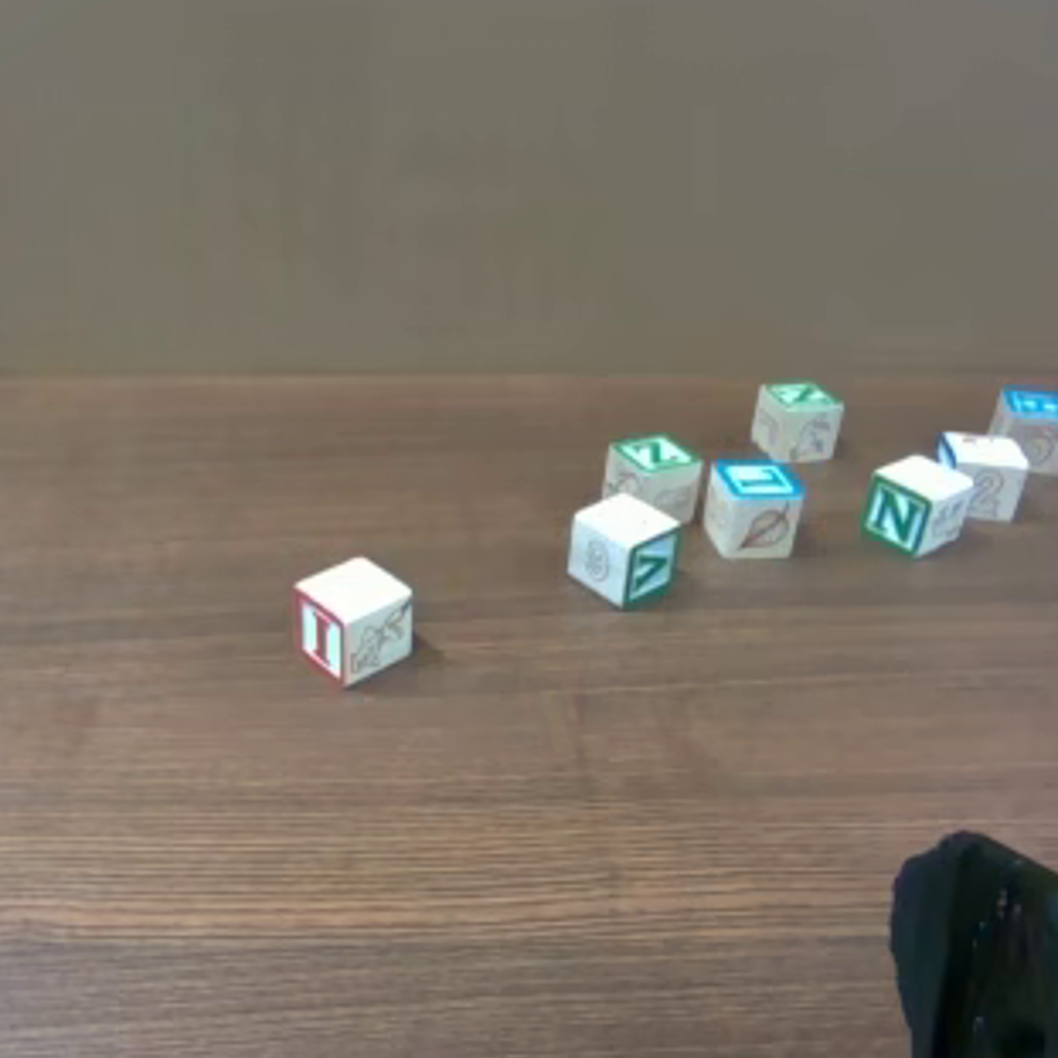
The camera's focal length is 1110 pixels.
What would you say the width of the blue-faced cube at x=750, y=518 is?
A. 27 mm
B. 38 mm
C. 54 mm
B
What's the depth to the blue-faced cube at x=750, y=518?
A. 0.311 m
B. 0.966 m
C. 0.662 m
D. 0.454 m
D
